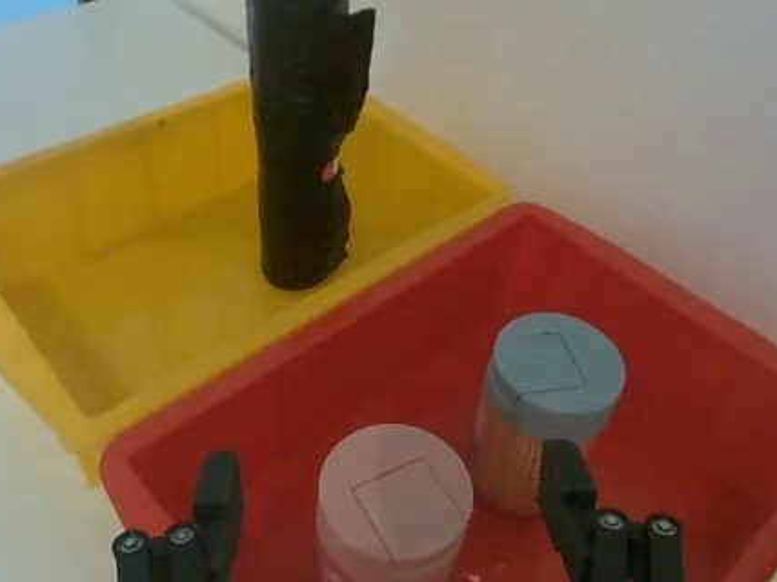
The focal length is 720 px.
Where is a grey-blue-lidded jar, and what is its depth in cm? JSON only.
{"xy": [557, 373], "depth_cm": 26.9}
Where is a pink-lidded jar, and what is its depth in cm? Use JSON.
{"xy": [395, 497], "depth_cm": 23.1}
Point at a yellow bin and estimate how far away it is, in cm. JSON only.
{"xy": [95, 259], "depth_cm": 41.4}
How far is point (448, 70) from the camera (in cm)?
45.8
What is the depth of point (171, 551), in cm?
14.3
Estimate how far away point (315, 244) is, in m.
0.382
